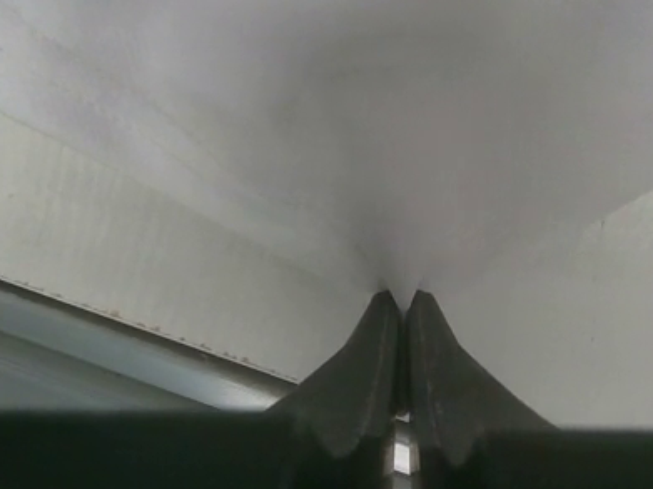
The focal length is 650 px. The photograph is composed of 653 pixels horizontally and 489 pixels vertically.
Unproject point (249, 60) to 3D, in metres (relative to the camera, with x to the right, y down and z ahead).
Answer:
(-0.018, -0.044, 0.157)

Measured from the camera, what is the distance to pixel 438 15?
14.5cm

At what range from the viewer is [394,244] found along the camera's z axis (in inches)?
6.47

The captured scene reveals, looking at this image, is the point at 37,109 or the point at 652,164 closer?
the point at 652,164

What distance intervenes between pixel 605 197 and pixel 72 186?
0.133 metres

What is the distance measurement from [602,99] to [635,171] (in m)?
0.019

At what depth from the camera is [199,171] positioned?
16.8 centimetres

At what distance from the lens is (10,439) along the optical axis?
36 mm

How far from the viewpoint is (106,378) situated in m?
0.185

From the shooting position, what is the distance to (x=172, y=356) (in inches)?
7.11

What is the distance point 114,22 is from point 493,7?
89 mm

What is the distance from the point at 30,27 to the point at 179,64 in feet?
0.121

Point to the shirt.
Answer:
[404, 57]

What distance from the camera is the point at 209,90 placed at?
16.1 cm

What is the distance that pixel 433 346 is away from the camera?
10.5 cm

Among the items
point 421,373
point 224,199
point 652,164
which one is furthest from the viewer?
point 224,199

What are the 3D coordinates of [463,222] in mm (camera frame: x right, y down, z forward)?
(34, -5, 159)

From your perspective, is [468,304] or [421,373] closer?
[421,373]
